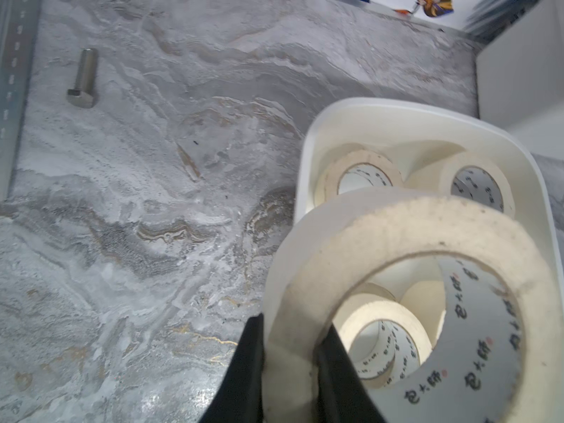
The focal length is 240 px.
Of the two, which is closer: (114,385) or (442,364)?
(442,364)

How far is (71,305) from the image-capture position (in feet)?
0.832

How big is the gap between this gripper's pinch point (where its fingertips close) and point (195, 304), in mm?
209

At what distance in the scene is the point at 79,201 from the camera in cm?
26.6

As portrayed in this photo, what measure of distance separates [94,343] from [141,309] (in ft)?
0.157

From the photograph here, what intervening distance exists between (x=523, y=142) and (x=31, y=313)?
69.3 centimetres

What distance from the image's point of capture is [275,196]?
1.004 feet

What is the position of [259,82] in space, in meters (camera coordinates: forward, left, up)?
(0.324, 0.030, 0.169)

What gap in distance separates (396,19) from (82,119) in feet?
1.622

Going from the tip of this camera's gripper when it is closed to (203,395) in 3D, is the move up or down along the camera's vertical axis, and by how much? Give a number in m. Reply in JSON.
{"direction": "down", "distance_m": 0.137}

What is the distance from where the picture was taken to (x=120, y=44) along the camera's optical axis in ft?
0.970

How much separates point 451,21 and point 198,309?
615 mm

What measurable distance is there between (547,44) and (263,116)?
39.2 cm

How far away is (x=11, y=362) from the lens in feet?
0.787

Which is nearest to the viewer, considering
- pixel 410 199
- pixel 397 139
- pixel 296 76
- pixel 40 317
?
pixel 410 199

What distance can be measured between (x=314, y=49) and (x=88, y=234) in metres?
0.372

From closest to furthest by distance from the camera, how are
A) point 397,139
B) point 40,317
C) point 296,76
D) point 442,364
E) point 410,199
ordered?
point 410,199 → point 442,364 → point 40,317 → point 397,139 → point 296,76

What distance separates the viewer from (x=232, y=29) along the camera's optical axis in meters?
0.327

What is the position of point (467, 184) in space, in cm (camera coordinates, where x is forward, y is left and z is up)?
(32.2, -26.3, 3.6)

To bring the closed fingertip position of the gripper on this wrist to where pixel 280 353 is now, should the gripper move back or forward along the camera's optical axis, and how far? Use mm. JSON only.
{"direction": "back", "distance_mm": 29}

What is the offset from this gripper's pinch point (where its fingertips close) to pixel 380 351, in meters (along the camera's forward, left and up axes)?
(0.191, -0.115, -0.112)

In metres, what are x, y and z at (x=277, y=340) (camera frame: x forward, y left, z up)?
(0.069, 0.001, -0.034)

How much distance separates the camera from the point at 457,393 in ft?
0.329

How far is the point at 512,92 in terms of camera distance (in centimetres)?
33.4

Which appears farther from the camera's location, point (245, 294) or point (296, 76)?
point (296, 76)

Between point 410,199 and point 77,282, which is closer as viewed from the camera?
point 410,199

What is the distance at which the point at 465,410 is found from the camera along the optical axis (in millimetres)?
94
